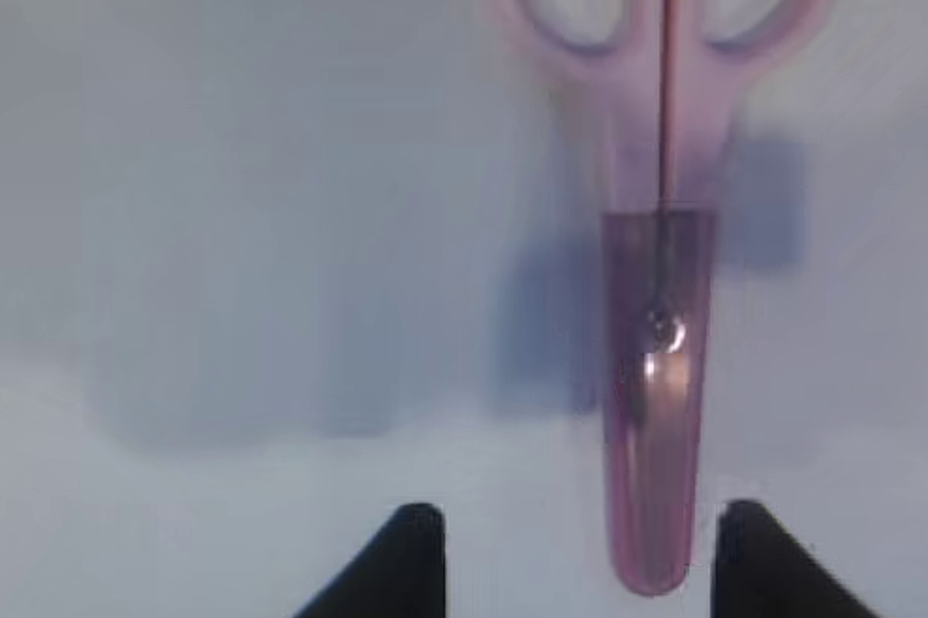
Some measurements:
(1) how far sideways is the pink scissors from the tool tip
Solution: 0.5 in right
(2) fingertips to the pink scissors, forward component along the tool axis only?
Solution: 1.8 in
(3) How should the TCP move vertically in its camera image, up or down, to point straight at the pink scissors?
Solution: up
